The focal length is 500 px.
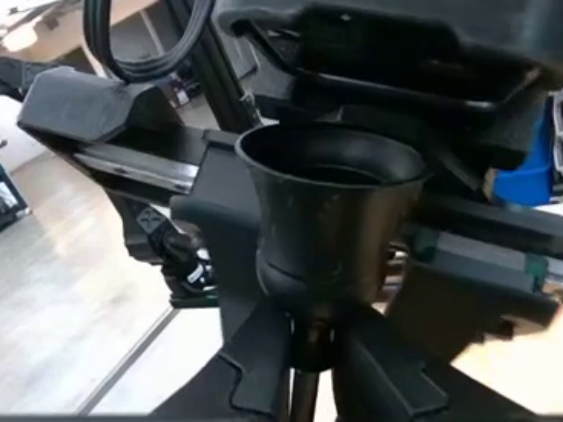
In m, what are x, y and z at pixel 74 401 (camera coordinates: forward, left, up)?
(2.233, 0.962, -0.883)

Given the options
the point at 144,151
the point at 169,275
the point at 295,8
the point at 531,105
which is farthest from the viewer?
the point at 169,275

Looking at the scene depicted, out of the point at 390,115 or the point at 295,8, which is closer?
the point at 295,8

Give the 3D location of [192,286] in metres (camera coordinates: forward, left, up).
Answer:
(0.807, 0.146, -0.123)

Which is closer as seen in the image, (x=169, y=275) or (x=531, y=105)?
(x=531, y=105)

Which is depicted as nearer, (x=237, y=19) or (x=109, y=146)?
(x=237, y=19)

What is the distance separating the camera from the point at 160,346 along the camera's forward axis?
2.38m

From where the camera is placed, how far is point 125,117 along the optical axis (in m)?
0.11

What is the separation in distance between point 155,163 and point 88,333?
295.7 cm

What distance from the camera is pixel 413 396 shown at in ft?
0.21

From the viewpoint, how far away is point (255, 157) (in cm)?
9.8

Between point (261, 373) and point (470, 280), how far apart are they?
0.06 meters

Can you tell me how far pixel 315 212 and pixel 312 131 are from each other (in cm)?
2.6

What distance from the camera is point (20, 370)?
8.869 ft

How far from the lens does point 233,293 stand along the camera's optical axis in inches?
4.37

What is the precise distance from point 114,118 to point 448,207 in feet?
0.25

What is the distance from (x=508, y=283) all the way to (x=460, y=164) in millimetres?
26

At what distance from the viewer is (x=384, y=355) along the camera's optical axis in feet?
0.25

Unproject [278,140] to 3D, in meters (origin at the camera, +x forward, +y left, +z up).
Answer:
(0.103, 0.001, 0.014)

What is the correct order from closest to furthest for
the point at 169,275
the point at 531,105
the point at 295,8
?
the point at 295,8 → the point at 531,105 → the point at 169,275

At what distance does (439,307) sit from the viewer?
0.11 m

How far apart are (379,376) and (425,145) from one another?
0.172 feet

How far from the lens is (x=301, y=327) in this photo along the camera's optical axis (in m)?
0.09
